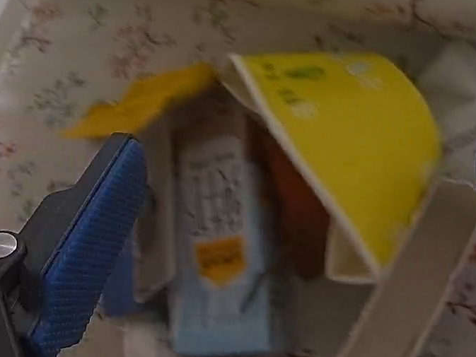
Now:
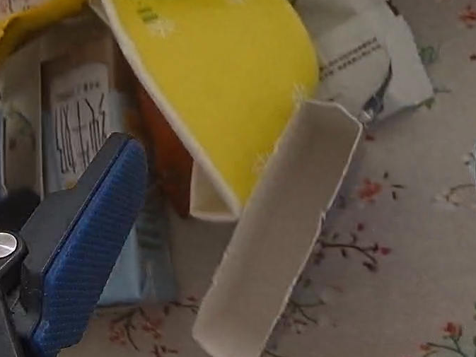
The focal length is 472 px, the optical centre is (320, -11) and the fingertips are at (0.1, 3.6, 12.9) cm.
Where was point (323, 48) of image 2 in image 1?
[444, 128]
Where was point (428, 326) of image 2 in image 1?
out of view
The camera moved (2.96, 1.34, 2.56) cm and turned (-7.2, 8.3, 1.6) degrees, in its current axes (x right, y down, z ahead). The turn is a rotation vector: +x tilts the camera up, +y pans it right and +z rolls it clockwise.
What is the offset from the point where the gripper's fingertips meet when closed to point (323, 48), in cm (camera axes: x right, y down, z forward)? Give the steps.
In image 1: (444, 128)
Lens distortion: too large to triangulate
Depth ≈ 20.3 cm
Right of the camera = (x − centre x) × depth ÷ focal length = (323 − 320) × 20.3 ÷ 472 = 0.1 cm
Down from the camera = (y − centre y) × depth ÷ focal length = (48 − (-11)) × 20.3 ÷ 472 = 2.5 cm
Offset = (right, down, depth) − fingertips = (0.1, 2.5, 20.3) − (0.1, 3.6, 12.9) = (0.0, -1.1, 7.4) cm
Is that point where the fingertips would close? no
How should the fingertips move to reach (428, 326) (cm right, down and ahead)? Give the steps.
In image 1: out of view, so can't triangulate
Depth ≈ 16.1 cm
Right of the camera ≈ 4.6 cm
Down from the camera ≈ 14.5 cm
Offset = (right, down, depth) − fingertips = (4.6, 14.5, 16.1) − (0.1, 3.6, 12.9) = (4.5, 10.9, 3.2) cm
Is that point where the fingertips would close? no
